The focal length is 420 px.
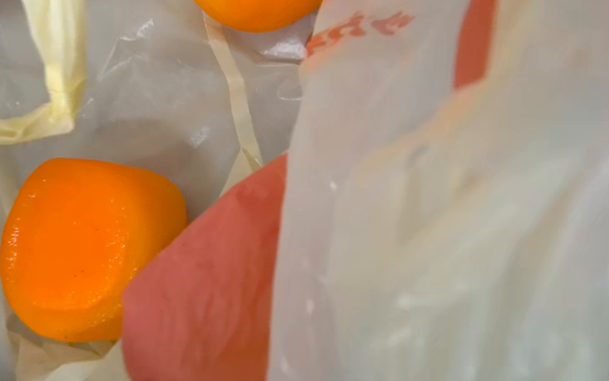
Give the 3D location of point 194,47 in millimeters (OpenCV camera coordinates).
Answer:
(-56, -67, 201)

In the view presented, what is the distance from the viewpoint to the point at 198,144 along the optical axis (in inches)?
7.63

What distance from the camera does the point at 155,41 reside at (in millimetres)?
204

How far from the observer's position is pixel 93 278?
146mm

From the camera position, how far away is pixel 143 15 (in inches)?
8.13

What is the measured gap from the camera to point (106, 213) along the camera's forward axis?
0.148m

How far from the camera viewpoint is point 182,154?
194mm

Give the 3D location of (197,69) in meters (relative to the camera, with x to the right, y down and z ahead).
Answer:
(-0.054, -0.056, 0.199)

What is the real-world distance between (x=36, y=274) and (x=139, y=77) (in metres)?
0.101

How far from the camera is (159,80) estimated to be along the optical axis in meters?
0.201

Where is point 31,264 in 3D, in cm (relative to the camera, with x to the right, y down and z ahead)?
(-10.6, 2.7, 15.1)

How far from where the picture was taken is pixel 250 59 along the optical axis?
0.196 metres

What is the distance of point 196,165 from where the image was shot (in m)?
0.192
